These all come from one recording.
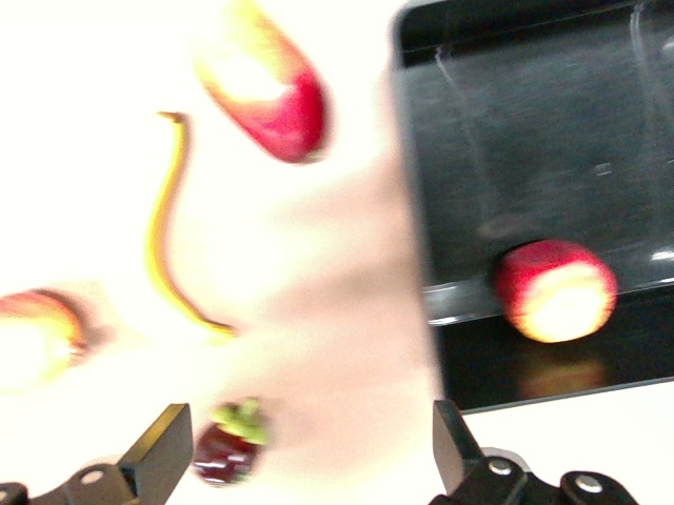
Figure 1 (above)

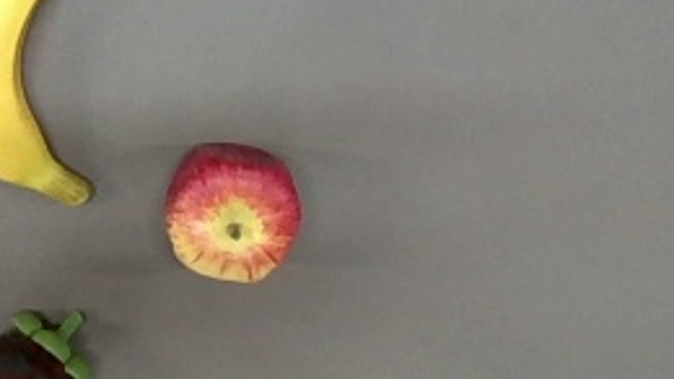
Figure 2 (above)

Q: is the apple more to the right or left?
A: Left.
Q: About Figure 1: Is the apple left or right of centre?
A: Right.
